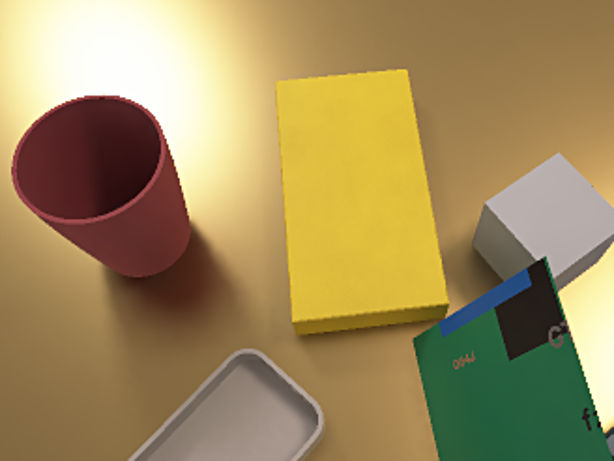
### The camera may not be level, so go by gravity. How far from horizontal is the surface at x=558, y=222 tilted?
0°

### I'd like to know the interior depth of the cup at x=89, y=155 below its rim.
92 mm

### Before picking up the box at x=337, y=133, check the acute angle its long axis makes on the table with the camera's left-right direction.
85°

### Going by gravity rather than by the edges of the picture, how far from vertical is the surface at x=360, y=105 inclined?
90°

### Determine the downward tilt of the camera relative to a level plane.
64°

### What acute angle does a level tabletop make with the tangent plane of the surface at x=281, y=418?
0°

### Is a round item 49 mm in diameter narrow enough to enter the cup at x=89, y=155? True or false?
true

